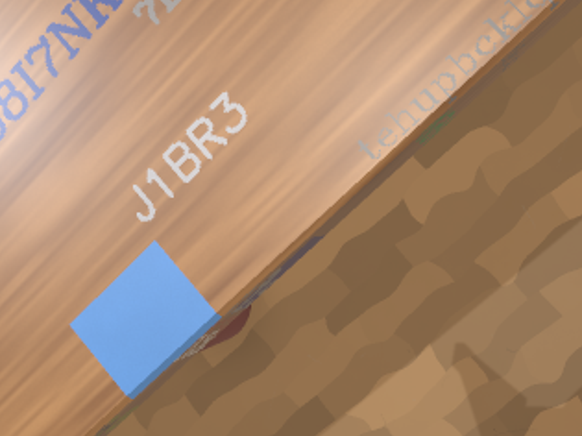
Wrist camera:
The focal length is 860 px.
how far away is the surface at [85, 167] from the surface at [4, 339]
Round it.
7 cm
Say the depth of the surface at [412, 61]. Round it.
26 cm
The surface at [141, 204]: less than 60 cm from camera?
yes
